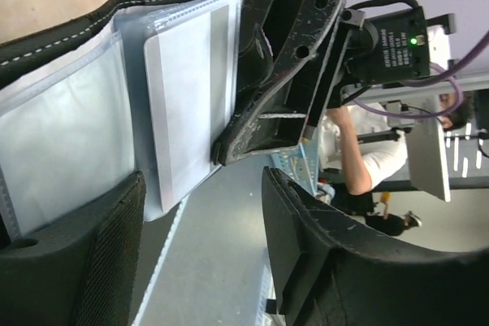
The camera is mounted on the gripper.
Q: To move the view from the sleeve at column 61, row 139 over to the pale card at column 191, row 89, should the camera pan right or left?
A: right
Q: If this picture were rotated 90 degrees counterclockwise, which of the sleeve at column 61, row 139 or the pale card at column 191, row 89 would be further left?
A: the pale card
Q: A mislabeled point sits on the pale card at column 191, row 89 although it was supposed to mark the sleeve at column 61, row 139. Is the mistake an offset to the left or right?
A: right
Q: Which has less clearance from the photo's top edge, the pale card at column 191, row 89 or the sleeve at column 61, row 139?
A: the pale card
